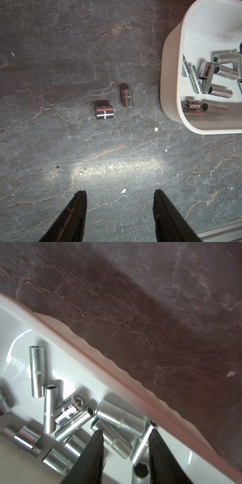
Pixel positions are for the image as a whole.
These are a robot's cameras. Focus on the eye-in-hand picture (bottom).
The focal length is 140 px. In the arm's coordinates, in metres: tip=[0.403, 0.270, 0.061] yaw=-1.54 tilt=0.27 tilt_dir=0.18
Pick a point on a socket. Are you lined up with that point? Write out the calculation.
Socket: at (115, 439)
Where the gripper would land: (126, 405)
Gap right in the image ~ -0.011 m
Gap up in the image ~ -0.032 m
Image right, in the arm's axes = (cos(yaw), sin(yaw)) = (cos(-1.54), sin(-1.54)) = (0.031, -1.000)
Image up, in the arm's axes = (-sin(yaw), cos(yaw)) = (1.000, 0.031)
Move = gap right * image right + gap up * image up = -0.011 * (0.031, -1.000) + (-0.032) * (1.000, 0.031) = (-0.032, 0.010) m
New position = tip + move = (0.403, 0.270) + (-0.032, 0.010) = (0.371, 0.280) m
Length of the move = sqrt((-0.032)**2 + 0.010**2) = 0.034 m
Lined up (within 0.02 m)? 0.034 >= 0.02, so no
